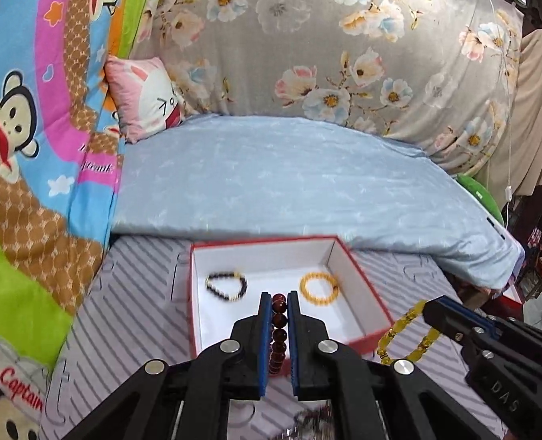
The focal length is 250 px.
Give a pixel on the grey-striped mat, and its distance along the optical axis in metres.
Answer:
[135, 319], 0.282 metres

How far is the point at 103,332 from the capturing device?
0.824 ft

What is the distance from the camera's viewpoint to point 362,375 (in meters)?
0.059

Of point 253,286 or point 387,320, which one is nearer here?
point 387,320

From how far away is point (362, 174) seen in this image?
72.9cm

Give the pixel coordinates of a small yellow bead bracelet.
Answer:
[319,288]

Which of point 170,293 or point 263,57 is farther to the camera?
point 263,57

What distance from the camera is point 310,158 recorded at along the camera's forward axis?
2.515ft

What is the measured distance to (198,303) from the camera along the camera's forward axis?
1.057 feet

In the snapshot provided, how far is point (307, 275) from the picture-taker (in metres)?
0.391

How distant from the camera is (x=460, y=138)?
36.34 inches

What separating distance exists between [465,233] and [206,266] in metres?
0.659

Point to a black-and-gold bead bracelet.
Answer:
[227, 286]

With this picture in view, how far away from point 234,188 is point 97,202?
300mm

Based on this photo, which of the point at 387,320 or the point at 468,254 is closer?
the point at 387,320

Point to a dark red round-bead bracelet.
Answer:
(279, 335)

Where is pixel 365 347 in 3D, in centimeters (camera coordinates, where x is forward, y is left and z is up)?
(25.6, -11.5, -15.5)

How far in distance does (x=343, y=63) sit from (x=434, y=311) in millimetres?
1086

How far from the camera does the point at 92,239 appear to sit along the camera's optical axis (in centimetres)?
36.0

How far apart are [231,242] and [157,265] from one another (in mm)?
137

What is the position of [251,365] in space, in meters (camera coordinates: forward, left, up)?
(0.070, 0.007, -0.047)
